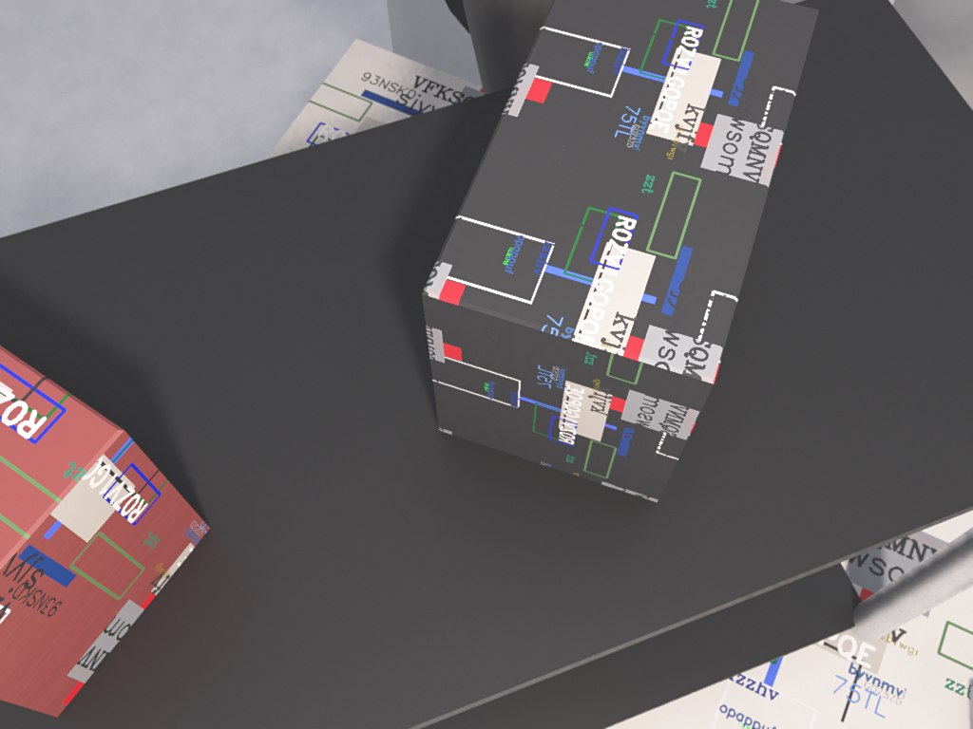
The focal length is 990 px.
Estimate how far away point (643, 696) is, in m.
0.532
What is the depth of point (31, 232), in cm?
32.4
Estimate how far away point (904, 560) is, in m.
0.573
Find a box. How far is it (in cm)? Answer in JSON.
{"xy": [613, 233], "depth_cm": 22.5}
